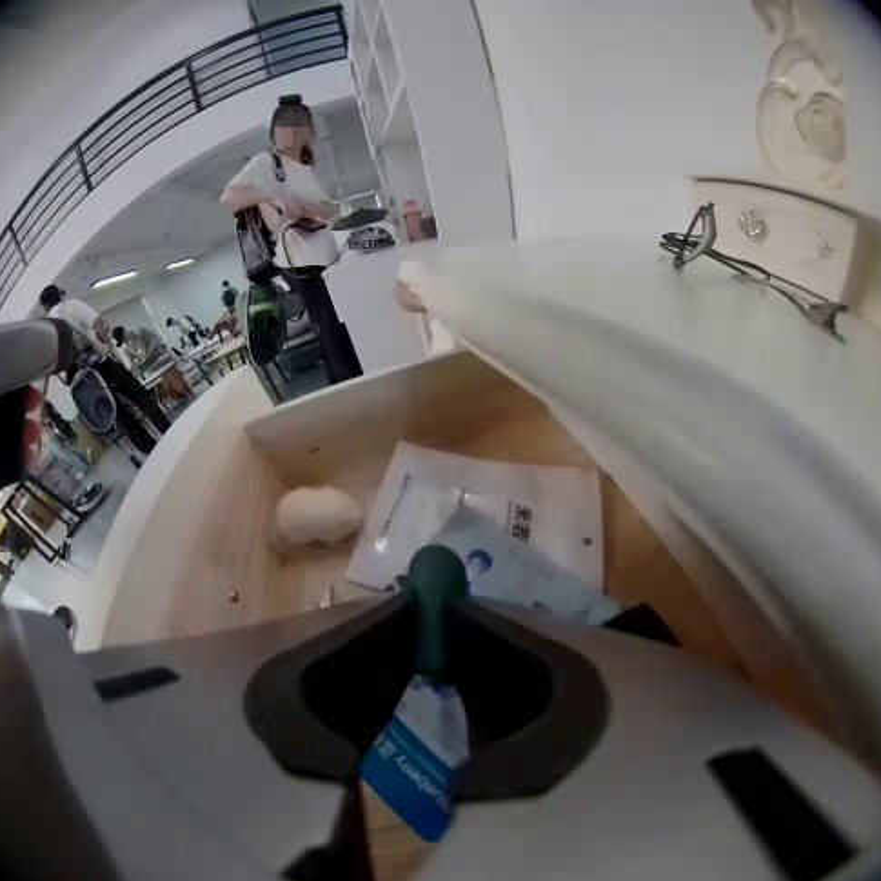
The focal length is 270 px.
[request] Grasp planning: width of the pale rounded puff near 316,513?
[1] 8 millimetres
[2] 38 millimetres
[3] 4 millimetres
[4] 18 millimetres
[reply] 2
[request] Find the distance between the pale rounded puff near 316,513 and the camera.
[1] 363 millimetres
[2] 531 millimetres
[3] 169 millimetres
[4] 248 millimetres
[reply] 3
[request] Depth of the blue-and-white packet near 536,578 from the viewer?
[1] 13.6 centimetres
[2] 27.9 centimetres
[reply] 1
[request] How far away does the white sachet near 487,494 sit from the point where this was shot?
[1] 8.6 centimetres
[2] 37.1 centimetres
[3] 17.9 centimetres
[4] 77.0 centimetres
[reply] 3
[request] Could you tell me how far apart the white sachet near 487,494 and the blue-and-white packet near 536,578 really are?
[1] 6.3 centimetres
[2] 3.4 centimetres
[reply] 1
